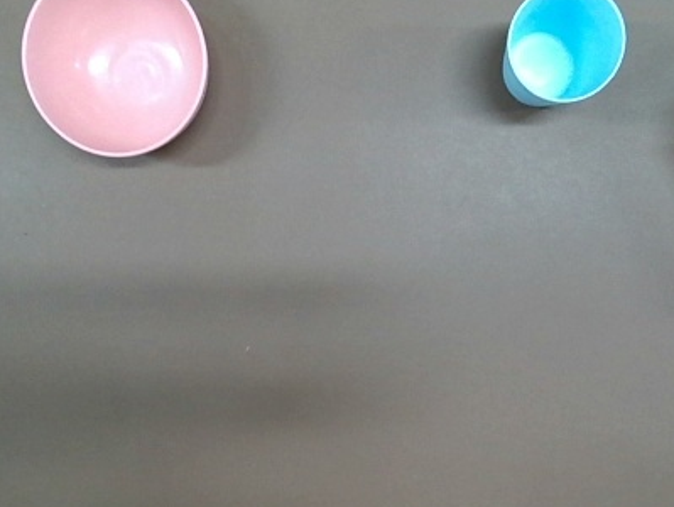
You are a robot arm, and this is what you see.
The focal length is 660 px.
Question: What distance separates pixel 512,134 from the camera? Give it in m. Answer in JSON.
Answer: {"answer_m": 0.516}

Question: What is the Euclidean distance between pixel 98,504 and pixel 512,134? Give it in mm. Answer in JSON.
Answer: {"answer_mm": 469}

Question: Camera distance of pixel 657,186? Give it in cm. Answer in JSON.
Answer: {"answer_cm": 51.0}

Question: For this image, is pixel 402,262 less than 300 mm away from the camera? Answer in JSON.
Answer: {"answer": false}

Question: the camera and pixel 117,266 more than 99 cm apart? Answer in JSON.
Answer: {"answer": false}

